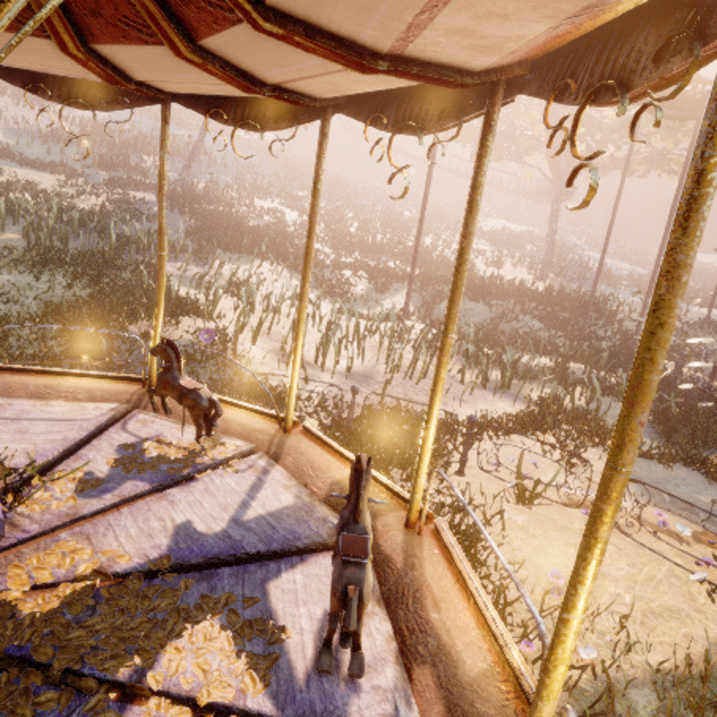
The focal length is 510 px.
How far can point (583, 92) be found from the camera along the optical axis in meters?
2.79

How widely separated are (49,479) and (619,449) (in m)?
3.92

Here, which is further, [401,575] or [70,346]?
[70,346]

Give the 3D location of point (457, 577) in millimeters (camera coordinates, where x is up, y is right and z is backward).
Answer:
(-1584, 701, -3799)

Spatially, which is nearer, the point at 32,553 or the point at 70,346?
the point at 32,553

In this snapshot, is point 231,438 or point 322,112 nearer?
point 322,112

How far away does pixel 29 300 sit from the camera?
12297mm

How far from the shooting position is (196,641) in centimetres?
298

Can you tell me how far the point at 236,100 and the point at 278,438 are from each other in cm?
366

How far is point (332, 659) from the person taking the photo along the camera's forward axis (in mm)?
2884

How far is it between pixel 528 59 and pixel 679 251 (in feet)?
6.67

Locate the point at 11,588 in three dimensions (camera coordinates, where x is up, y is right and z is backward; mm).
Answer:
(-1410, -2144, -3040)

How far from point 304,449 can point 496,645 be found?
2651 mm

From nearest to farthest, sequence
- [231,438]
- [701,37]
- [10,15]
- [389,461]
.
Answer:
1. [701,37]
2. [10,15]
3. [231,438]
4. [389,461]

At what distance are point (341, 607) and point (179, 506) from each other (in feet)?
6.41

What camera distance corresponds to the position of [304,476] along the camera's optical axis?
16.3 feet

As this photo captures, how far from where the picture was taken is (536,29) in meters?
2.40

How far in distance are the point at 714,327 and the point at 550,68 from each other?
26.0m

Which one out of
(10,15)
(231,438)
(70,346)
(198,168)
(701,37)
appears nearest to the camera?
(701,37)

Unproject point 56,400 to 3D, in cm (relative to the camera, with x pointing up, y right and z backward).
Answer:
(-47, -349, -562)

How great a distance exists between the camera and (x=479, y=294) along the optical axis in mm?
22339

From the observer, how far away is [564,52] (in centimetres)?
296

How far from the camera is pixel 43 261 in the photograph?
1376 centimetres
